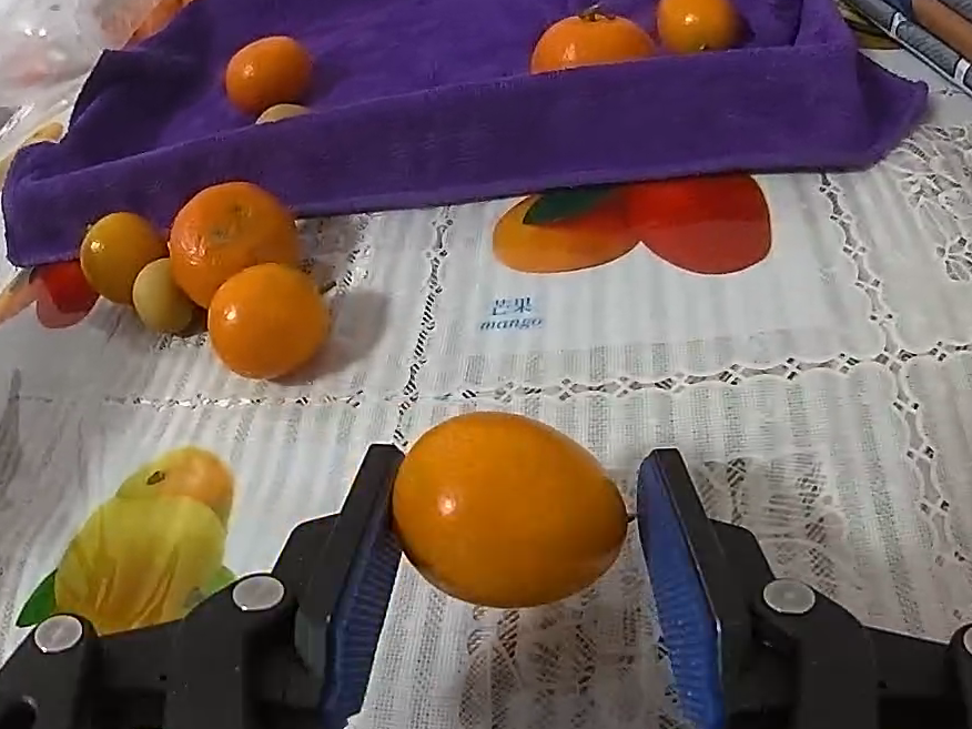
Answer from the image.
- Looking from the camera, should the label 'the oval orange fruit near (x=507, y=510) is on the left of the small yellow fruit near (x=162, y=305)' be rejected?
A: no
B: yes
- B: yes
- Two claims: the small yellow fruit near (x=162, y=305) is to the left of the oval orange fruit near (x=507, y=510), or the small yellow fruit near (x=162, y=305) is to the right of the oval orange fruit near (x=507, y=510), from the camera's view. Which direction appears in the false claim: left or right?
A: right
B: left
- A: right
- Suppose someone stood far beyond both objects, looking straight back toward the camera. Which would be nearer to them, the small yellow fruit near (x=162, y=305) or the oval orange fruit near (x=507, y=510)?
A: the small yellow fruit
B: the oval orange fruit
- A: the small yellow fruit
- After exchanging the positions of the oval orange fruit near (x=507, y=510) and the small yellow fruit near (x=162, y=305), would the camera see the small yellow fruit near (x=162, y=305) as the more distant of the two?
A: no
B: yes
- A: no
